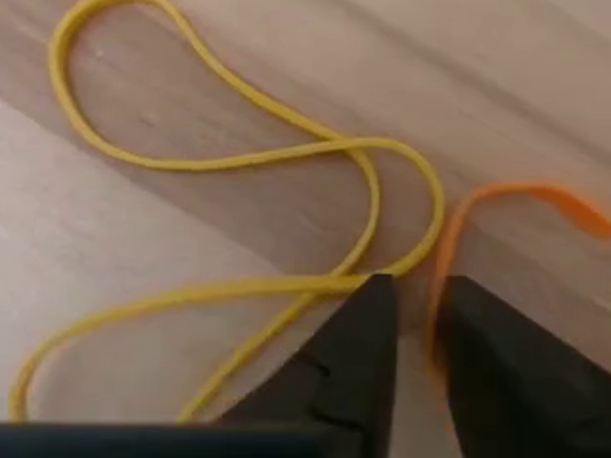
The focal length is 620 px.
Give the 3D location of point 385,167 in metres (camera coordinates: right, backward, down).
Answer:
(0.015, -0.112, -0.011)

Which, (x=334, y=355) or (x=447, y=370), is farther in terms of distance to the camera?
(x=447, y=370)

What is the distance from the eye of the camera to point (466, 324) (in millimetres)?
89

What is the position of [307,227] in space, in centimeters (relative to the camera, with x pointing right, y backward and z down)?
(0.1, -11.2, 0.0)

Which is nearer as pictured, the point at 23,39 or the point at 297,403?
the point at 297,403

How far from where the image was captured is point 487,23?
0.113 meters

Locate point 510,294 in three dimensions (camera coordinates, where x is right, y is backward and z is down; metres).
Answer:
(0.037, -0.109, 0.012)

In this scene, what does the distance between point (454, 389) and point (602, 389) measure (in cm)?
4.2

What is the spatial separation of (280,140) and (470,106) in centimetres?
3.6

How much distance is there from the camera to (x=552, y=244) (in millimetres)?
109

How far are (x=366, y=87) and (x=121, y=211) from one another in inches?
1.95

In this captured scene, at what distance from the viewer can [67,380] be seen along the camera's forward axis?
4.40 inches

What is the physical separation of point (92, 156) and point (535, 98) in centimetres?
8.2

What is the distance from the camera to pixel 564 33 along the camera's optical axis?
112mm

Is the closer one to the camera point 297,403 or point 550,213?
point 297,403

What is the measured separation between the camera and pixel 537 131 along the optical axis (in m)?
0.111

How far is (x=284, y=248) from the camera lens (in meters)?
0.112

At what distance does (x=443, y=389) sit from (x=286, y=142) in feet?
0.171

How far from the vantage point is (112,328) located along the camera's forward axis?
11.2 cm

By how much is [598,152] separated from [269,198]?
0.203 ft

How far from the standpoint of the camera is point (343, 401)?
0.214 ft
